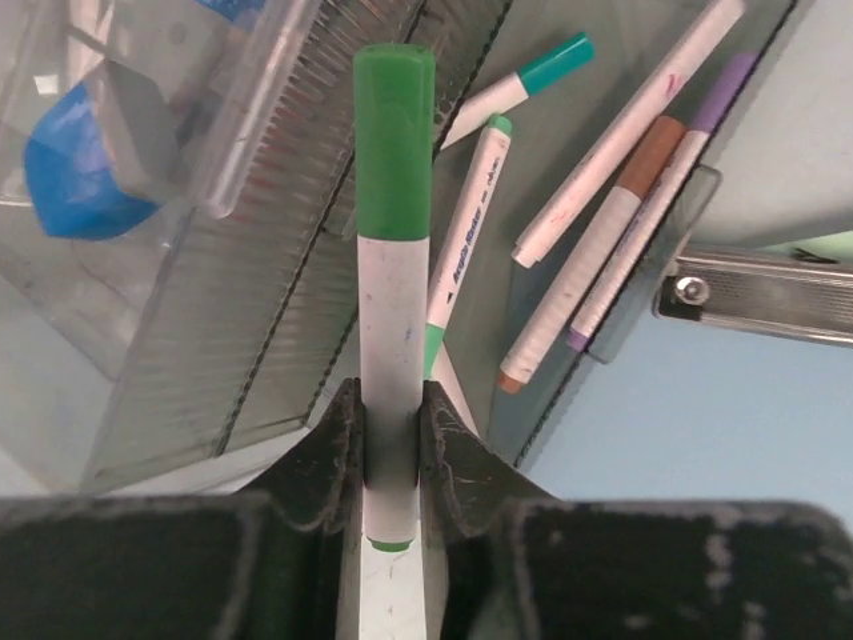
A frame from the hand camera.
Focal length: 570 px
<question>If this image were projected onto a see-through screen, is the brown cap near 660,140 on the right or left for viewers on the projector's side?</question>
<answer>Right.</answer>
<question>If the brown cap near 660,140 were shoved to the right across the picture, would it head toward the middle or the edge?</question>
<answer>The edge.</answer>
